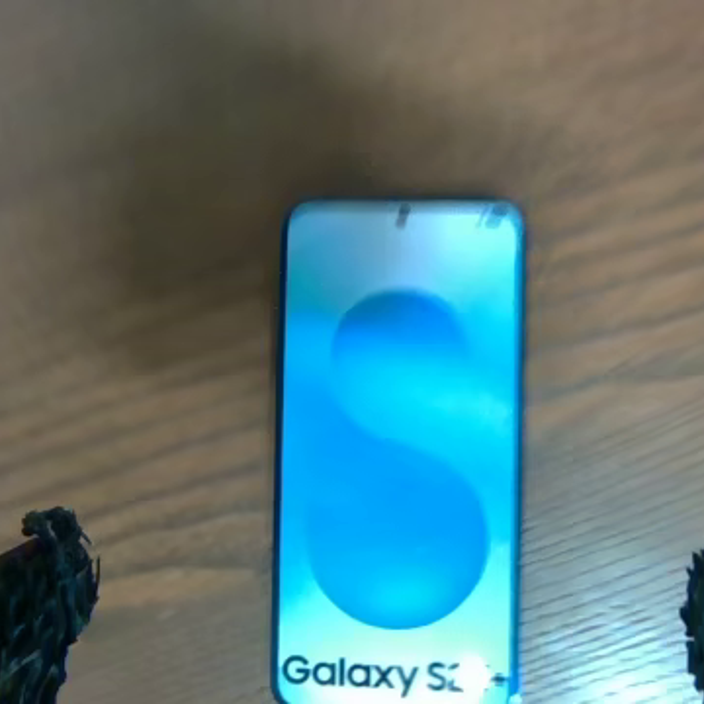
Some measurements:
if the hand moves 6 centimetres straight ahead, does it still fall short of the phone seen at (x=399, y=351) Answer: Yes
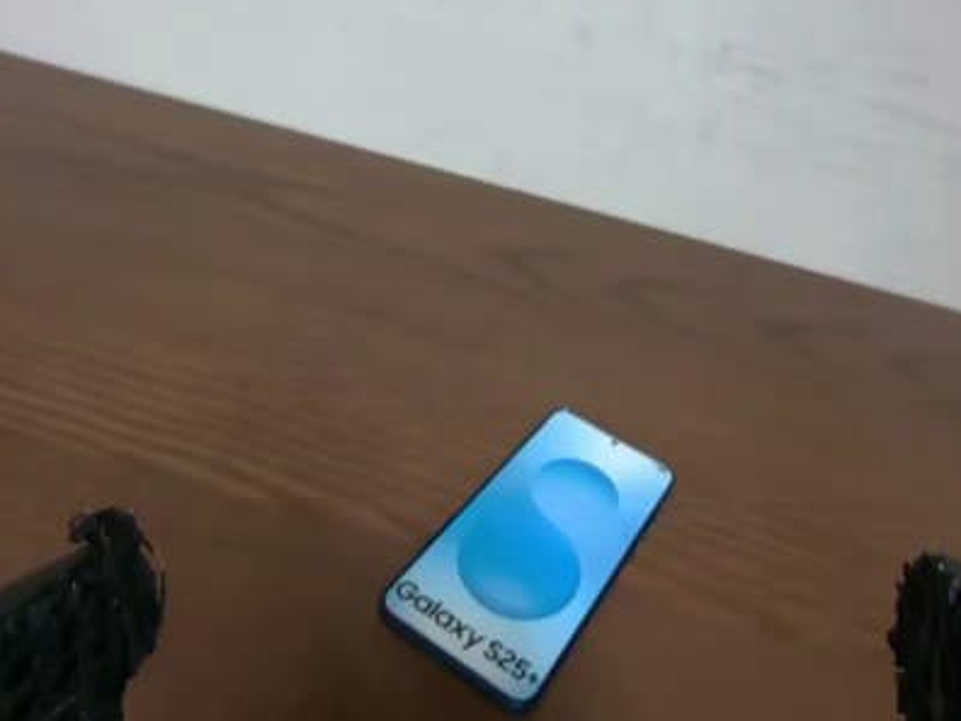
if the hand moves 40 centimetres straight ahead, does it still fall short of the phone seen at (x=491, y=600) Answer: No
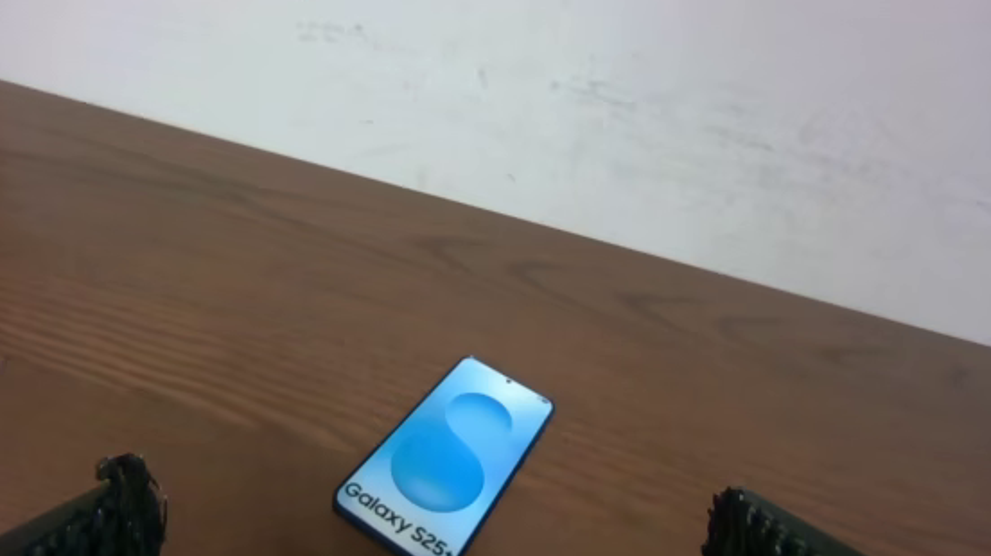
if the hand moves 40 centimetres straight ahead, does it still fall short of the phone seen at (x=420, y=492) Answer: No
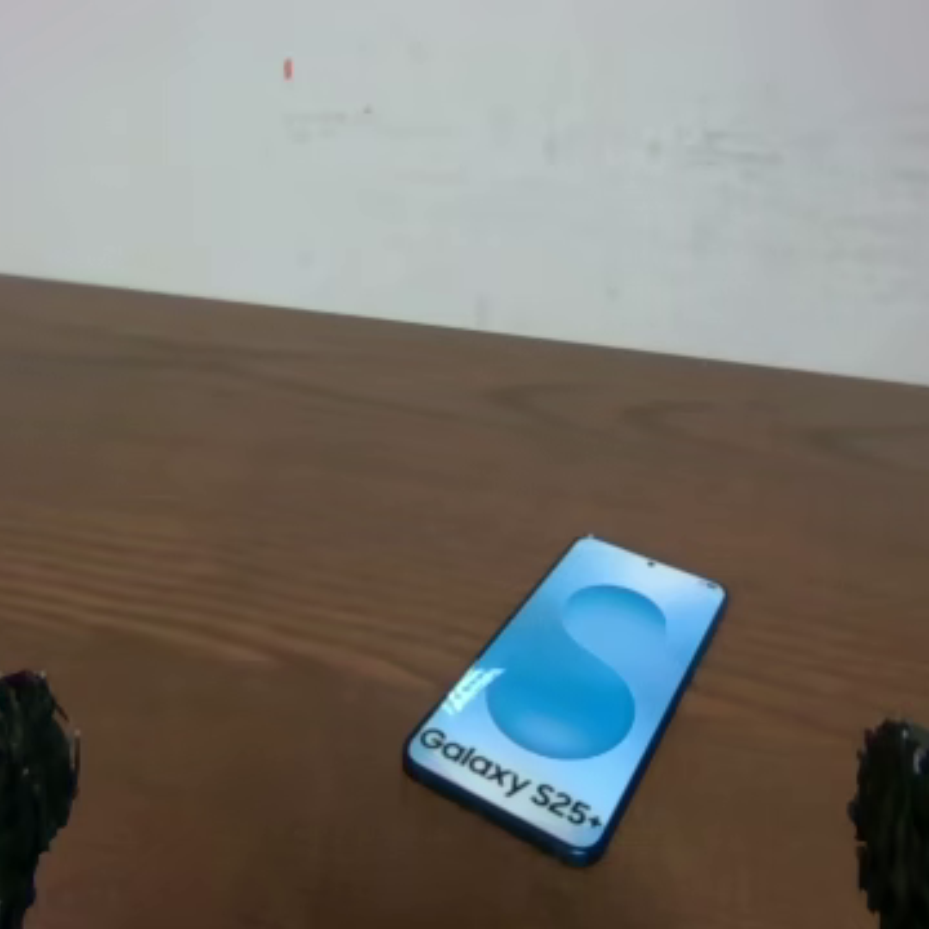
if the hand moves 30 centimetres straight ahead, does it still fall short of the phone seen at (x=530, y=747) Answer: No
